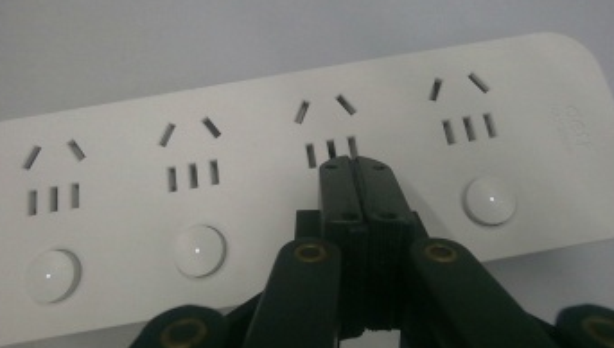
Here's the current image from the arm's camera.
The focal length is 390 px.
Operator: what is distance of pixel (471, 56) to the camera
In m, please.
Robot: Around 0.120 metres
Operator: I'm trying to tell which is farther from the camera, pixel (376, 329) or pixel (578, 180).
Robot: Pixel (578, 180)
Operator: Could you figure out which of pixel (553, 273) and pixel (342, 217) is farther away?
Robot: Pixel (553, 273)
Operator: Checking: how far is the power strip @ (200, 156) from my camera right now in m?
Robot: Around 0.116 metres
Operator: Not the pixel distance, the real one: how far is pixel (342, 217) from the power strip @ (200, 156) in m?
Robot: Around 0.057 metres
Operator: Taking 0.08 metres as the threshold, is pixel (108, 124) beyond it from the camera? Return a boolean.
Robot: True
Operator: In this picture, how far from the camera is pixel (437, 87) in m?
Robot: Around 0.120 metres
